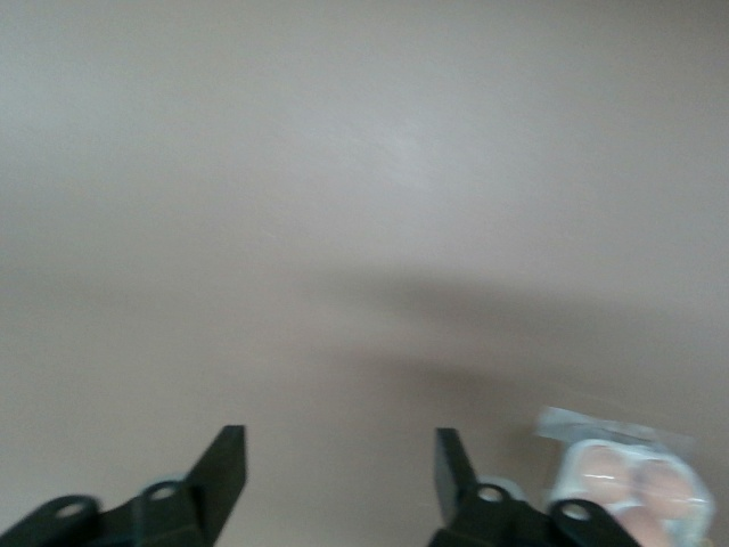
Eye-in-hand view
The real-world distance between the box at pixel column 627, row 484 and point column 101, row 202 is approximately 0.56 metres.
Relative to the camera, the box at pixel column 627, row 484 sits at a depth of 0.38 metres.
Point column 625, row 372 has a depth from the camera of 0.40 metres.
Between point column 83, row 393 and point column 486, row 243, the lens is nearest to point column 486, row 243.
